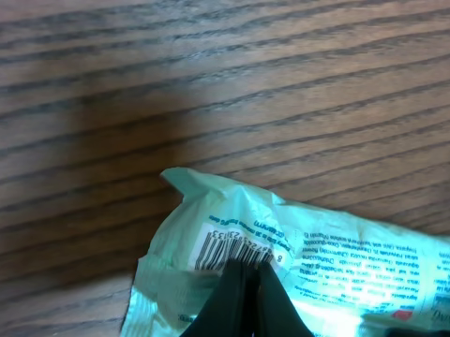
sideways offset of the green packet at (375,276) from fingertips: 4 cm right.
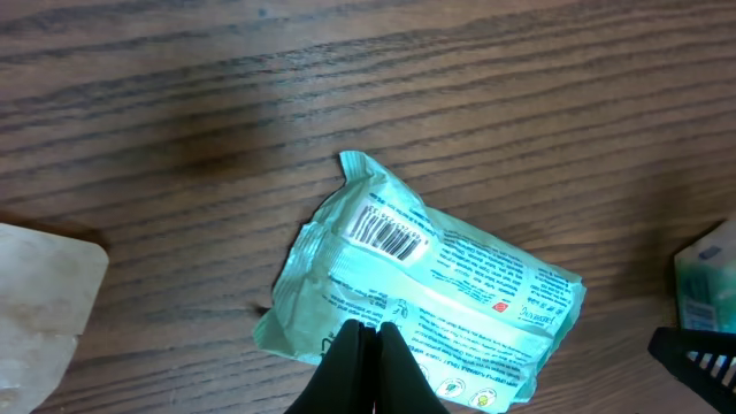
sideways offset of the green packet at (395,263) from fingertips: 1 cm right.
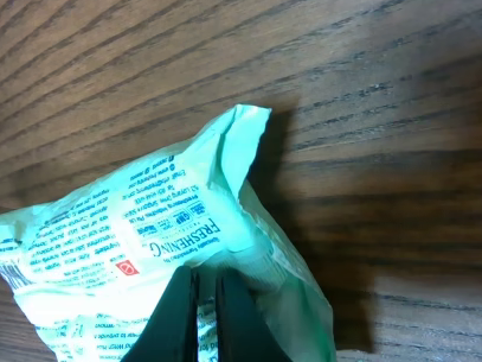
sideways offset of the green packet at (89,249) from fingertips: 3 cm left.
